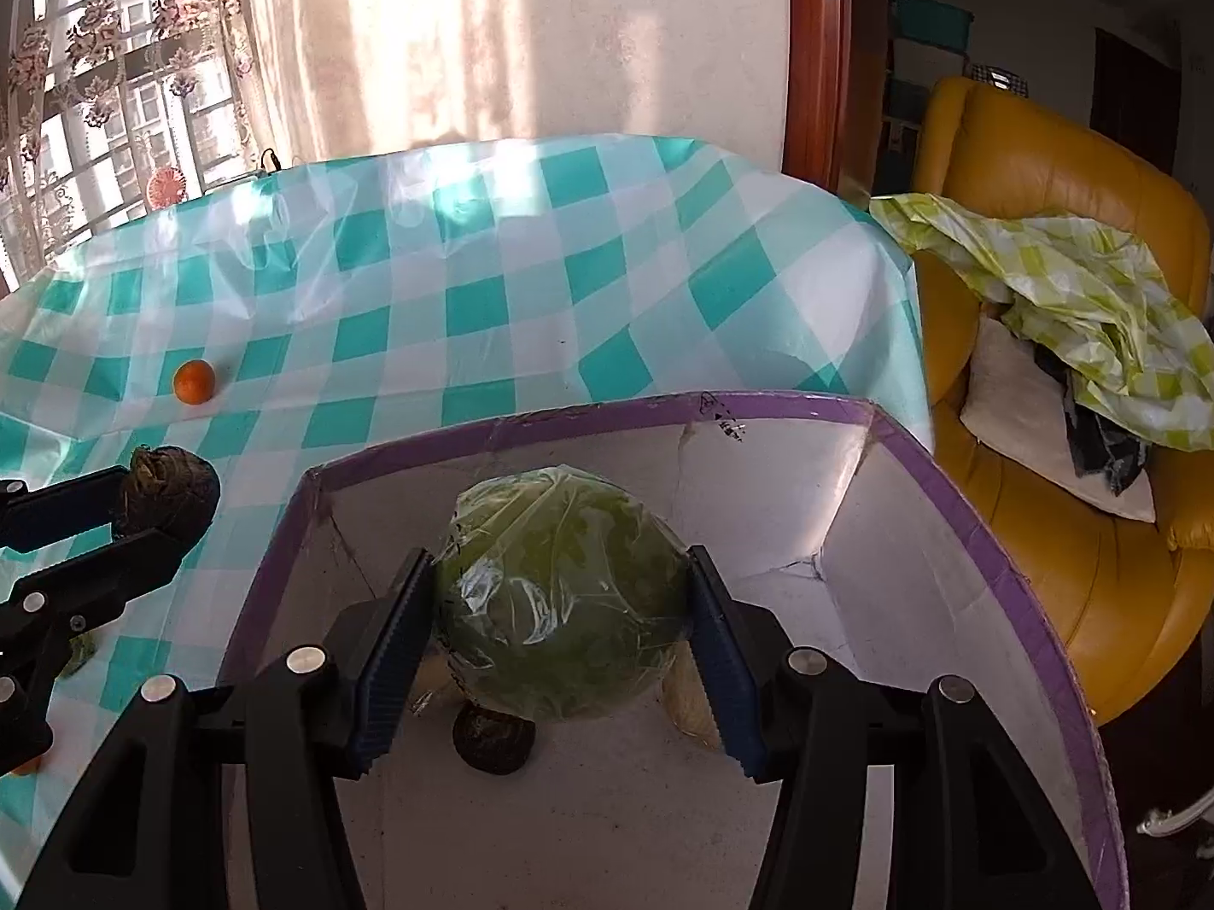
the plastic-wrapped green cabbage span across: 0.050 metres
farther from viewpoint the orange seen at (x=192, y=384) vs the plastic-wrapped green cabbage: the orange
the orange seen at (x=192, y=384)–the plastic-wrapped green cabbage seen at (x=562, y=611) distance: 0.475 metres
